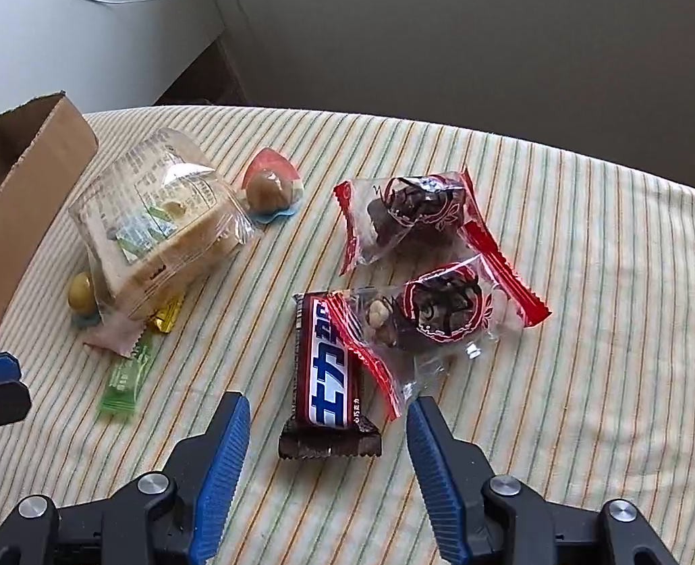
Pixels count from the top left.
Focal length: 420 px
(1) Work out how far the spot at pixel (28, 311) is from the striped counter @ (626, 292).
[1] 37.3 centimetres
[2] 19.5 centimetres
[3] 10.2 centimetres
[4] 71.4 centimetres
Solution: [1] 37.3 centimetres
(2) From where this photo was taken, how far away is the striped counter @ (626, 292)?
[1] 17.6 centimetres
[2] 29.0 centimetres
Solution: [1] 17.6 centimetres
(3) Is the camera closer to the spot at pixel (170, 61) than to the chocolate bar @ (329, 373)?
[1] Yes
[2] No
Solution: [2] No
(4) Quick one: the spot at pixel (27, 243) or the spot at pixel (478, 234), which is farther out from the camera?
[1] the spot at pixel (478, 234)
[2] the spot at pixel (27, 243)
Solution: [2] the spot at pixel (27, 243)
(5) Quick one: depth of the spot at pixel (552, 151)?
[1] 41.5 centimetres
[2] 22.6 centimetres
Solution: [2] 22.6 centimetres
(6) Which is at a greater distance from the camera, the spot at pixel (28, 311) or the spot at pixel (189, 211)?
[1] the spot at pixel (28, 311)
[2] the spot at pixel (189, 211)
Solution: [1] the spot at pixel (28, 311)
